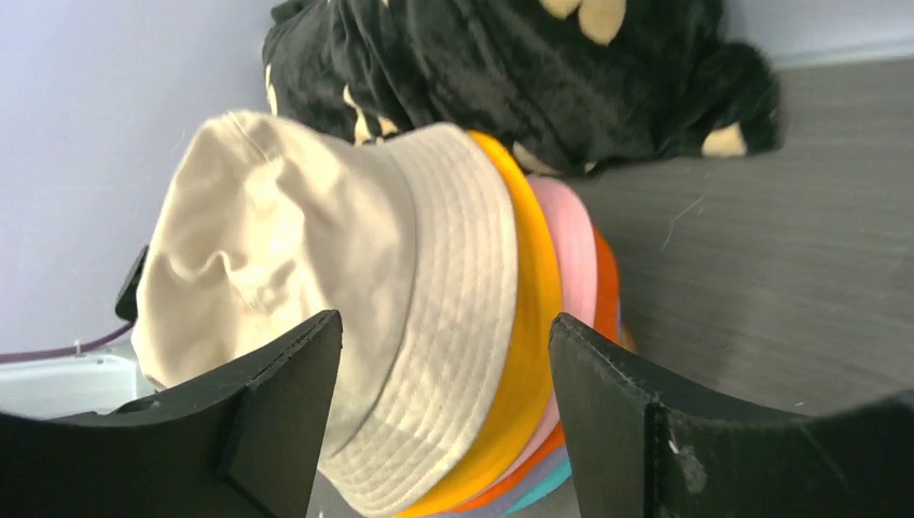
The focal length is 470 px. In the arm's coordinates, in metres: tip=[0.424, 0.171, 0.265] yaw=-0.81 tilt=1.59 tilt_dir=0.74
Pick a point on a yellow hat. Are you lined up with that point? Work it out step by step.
Yellow hat: pixel (525, 387)
Where the gripper would land, going straight down: (705, 493)
Offset right in the picture ≈ -0.027 m
Offset up in the picture ≈ 0.021 m
Picture right, in the arm's axes = (cos(yaw), sin(yaw)) = (cos(-0.81), sin(-0.81)) = (0.689, -0.724)
Picture up, in the arm's axes = (-sin(yaw), cos(yaw)) = (0.724, 0.689)
Move = offset right × picture right + offset up × picture up = -0.027 × (0.689, -0.724) + 0.021 × (0.724, 0.689) = (-0.003, 0.034) m
Goal = tip + move = (0.424, 0.171) + (-0.003, 0.034) = (0.421, 0.205) m
Length of the move = √((-0.003)² + 0.034²) = 0.034 m
Lined up (within 0.02 m)? 0.034 ≥ 0.02, so no
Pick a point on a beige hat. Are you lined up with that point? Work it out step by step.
Beige hat: pixel (313, 223)
Where the gripper would land, going straight down: (705, 493)
Offset right in the picture ≈ -0.058 m
Offset up in the picture ≈ 0.068 m
Picture right, in the arm's axes = (cos(yaw), sin(yaw)) = (cos(-0.81), sin(-0.81)) = (0.689, -0.724)
Picture up, in the arm's axes = (-sin(yaw), cos(yaw)) = (0.724, 0.689)
Move = offset right × picture right + offset up × picture up = -0.058 × (0.689, -0.724) + 0.068 × (0.724, 0.689) = (0.009, 0.089) m
Goal = tip + move = (0.424, 0.171) + (0.009, 0.089) = (0.433, 0.260) m
Length of the move = √(0.009² + 0.089²) = 0.089 m
Lined up (within 0.02 m)? 0.089 ≥ 0.02, so no
